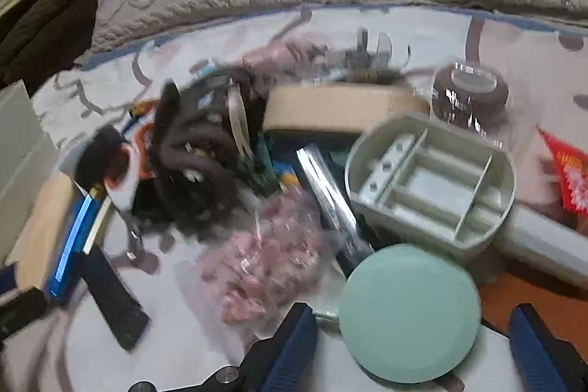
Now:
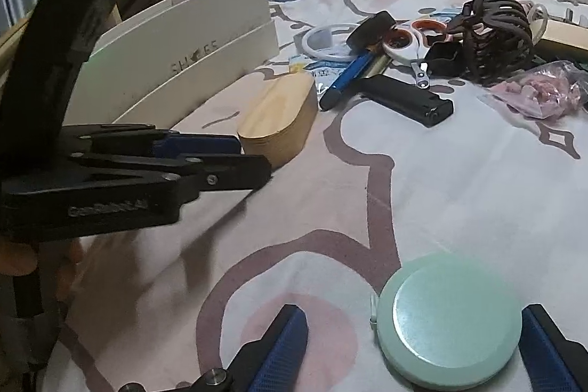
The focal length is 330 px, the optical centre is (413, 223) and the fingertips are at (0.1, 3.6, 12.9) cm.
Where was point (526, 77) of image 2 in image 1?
[237, 233]
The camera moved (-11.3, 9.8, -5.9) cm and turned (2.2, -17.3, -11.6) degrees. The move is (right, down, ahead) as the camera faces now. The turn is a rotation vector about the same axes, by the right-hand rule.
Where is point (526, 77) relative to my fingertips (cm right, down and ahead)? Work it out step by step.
Same point in image 1: (237, 233)
Lens distortion: too large to triangulate
Estimated depth: about 19.4 cm
Right of the camera: about 7.5 cm
Down from the camera: about -9.7 cm
Offset = (right, down, depth) - fingertips = (7.5, -9.7, 19.4) - (0.1, 3.6, 12.9) = (7.4, -13.3, 6.5) cm
If I closed now, would that point be between the fingertips? no
